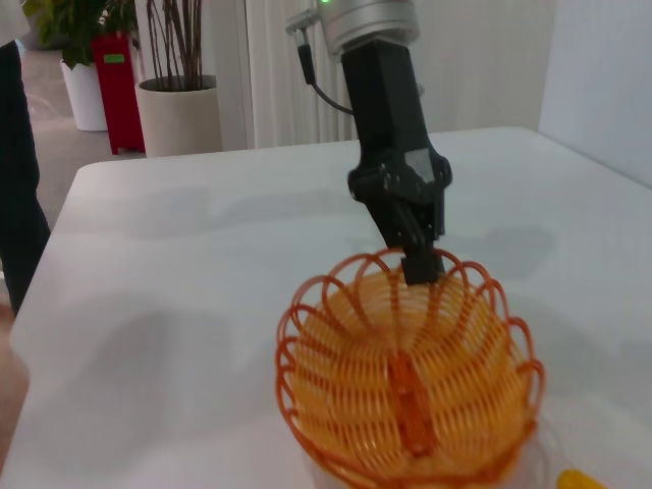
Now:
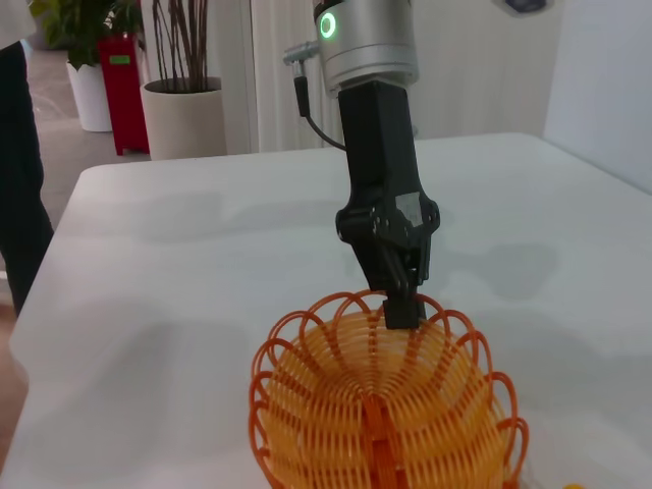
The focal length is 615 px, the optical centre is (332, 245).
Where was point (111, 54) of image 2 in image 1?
[105, 53]
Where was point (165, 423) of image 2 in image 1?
[165, 414]
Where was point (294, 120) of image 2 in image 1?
[290, 117]
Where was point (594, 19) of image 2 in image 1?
[587, 12]
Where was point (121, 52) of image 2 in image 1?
[115, 51]
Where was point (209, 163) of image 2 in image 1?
[205, 159]
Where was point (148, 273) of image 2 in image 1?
[146, 268]
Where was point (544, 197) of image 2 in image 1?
[539, 189]
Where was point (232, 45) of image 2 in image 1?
[227, 42]
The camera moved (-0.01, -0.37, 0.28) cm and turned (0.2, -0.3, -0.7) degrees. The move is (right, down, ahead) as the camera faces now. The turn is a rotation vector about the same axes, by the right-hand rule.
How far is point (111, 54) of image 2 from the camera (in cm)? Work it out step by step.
Match in image 1: (105, 53)
Lens distortion: small
Corrected for the turn = (105, 53) rotated by (-0.2, 0.3, 0.7) degrees = (111, 53)
Parallax in y = 53 - 54 = -1 px, too small to triangulate
Estimated depth ≈ 300.2 cm
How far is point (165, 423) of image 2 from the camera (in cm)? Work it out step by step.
Match in image 1: (165, 414)
Lens distortion: small
Corrected for the turn = (165, 414) rotated by (-0.2, 0.3, 0.7) degrees = (166, 414)
Parallax in y = 414 - 423 = -9 px, too small to triangulate
Estimated depth ≈ 34.7 cm
